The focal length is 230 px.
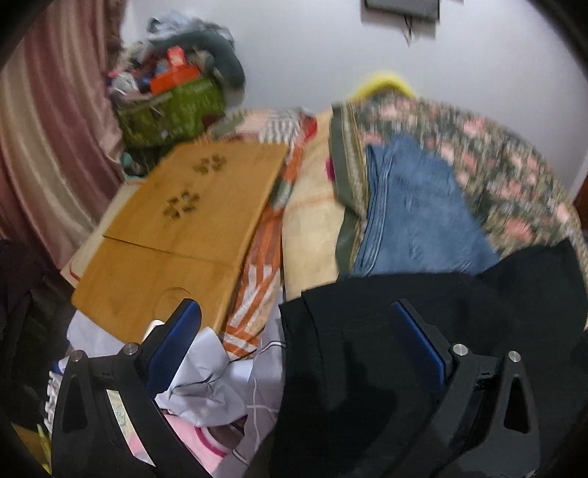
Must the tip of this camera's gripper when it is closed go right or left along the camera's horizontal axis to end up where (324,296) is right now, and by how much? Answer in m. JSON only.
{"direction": "right", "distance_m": 0.029}

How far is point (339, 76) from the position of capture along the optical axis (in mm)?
1036

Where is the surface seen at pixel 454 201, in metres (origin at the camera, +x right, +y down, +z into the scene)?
(0.304, -0.068, 0.350)

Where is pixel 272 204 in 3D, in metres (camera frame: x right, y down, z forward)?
(-0.047, -0.069, 0.467)

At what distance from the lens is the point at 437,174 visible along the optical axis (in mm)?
364

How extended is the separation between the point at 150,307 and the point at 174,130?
42.36 inches

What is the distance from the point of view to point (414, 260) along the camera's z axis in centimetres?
28.5

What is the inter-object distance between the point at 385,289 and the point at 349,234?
11.5 centimetres

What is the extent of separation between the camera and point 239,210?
37.8 centimetres

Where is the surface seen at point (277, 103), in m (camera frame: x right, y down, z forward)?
(-0.111, -0.842, 1.244)

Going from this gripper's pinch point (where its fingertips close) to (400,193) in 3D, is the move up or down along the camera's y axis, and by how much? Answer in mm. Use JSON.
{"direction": "up", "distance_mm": 104}

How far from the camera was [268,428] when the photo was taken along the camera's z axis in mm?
159

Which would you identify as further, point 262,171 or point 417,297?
point 262,171

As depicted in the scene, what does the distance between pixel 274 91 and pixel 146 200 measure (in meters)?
1.145

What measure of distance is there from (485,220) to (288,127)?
0.609 metres

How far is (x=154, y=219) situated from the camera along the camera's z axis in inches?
14.63

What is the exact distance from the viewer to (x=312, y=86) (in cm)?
111.9

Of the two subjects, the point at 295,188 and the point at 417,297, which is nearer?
the point at 417,297

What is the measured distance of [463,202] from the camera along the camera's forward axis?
0.349m

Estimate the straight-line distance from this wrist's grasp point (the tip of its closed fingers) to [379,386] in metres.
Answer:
0.104

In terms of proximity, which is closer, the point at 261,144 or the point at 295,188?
the point at 295,188

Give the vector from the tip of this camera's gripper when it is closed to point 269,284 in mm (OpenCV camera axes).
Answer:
(-37, 34, 198)

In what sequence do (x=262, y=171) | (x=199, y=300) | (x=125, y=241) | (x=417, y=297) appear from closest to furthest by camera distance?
(x=417, y=297)
(x=199, y=300)
(x=125, y=241)
(x=262, y=171)

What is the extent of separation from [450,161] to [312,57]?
1.045m

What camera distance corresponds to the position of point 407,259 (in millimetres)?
284

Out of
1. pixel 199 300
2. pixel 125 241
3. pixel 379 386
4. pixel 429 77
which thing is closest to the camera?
pixel 379 386

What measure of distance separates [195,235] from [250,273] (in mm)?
111
